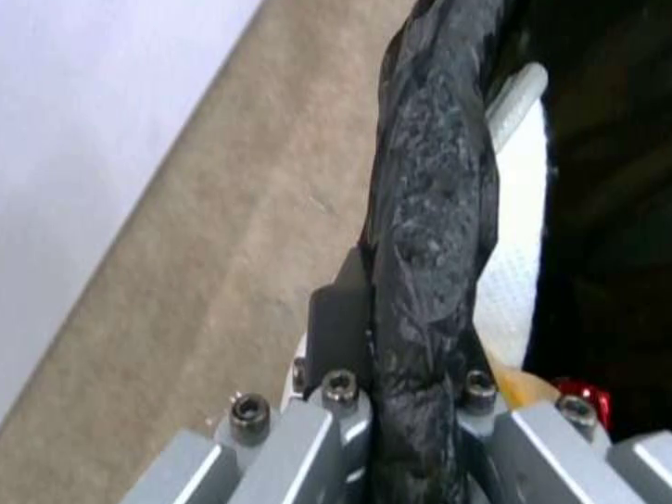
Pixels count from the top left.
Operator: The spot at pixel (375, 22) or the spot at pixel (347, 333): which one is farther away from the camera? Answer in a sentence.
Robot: The spot at pixel (375, 22) sits farther back.
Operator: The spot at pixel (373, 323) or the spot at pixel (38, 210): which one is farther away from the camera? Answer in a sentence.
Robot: The spot at pixel (38, 210) sits farther back.
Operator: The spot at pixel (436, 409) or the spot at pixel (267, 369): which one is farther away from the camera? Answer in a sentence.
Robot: The spot at pixel (267, 369) sits farther back.
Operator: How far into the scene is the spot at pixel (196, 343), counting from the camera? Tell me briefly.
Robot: Around 22 inches.
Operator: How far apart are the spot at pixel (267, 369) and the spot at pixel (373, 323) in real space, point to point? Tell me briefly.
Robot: Straight line: 19 inches.
